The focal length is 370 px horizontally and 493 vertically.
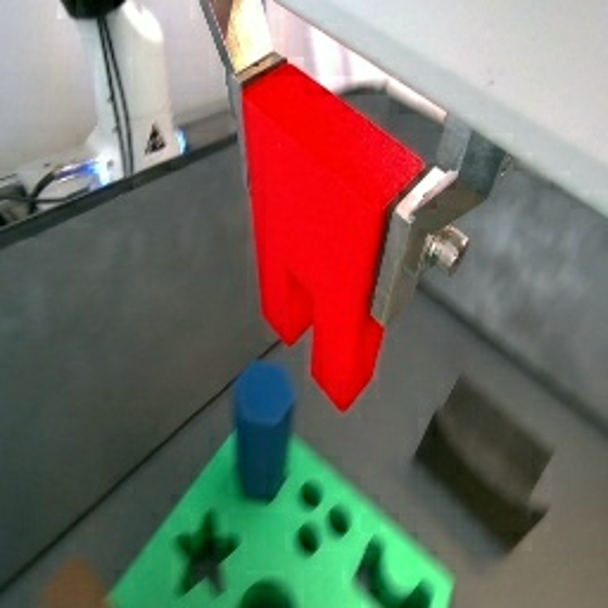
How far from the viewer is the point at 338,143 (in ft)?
0.380

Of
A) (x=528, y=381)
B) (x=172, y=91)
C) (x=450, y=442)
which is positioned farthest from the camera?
(x=172, y=91)

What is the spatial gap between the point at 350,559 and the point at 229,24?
324 millimetres

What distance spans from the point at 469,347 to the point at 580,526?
21.0cm

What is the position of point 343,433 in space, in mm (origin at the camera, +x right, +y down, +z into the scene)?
(57, 117, 458)

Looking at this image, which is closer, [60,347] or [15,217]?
[60,347]

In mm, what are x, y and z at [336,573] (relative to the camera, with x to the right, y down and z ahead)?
(34, 175, 322)

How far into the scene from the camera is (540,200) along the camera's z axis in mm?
567

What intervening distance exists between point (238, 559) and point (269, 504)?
1.78 inches

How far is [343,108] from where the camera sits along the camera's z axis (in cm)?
12.5

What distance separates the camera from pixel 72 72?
0.791 m

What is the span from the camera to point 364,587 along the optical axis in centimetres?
35.9

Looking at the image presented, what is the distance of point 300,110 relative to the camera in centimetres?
12.4

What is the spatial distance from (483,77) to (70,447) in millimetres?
421

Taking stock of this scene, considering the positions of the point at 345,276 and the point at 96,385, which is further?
the point at 96,385

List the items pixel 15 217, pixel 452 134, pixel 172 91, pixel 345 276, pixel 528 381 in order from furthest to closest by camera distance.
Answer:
pixel 172 91
pixel 15 217
pixel 528 381
pixel 345 276
pixel 452 134

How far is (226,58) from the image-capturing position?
130 millimetres

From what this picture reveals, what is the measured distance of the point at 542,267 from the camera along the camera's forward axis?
553 millimetres

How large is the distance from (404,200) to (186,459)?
382 mm

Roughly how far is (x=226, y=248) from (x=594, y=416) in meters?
0.527

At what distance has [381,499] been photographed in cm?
41.6

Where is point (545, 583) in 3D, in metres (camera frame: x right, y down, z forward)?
(0.258, 0.216, 0.383)

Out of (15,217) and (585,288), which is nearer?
(585,288)
